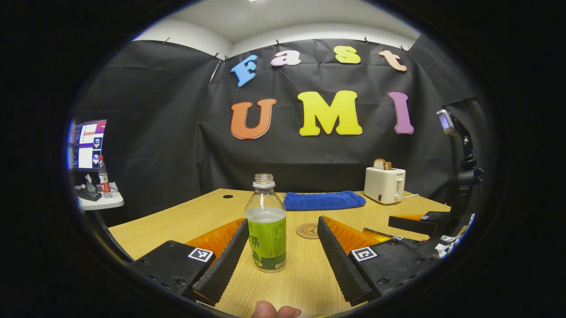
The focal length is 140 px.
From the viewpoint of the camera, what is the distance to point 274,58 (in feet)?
2.512

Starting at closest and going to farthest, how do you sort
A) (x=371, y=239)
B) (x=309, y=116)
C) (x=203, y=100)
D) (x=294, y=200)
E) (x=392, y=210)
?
(x=371, y=239) < (x=392, y=210) < (x=294, y=200) < (x=309, y=116) < (x=203, y=100)

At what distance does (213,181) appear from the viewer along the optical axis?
0.815 m

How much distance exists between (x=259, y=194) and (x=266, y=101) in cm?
75.0

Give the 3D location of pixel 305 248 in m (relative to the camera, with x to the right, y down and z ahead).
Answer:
(0.047, 0.204, 0.238)

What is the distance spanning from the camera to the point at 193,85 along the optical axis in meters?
0.741

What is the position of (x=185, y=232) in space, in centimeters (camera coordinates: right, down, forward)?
(-25.6, 21.3, 26.1)

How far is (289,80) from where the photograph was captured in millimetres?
729

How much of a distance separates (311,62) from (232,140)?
30.49 inches

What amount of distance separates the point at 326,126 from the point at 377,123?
29.3cm

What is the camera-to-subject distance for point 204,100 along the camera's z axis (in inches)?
33.86

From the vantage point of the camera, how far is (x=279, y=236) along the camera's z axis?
0.516 feet

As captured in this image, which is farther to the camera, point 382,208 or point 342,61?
point 342,61

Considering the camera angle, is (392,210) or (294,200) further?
(294,200)

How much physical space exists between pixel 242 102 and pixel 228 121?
162 millimetres

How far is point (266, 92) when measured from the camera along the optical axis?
775 mm

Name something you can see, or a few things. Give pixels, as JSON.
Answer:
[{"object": "water bottle", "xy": [266, 225]}]

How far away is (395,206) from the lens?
376mm
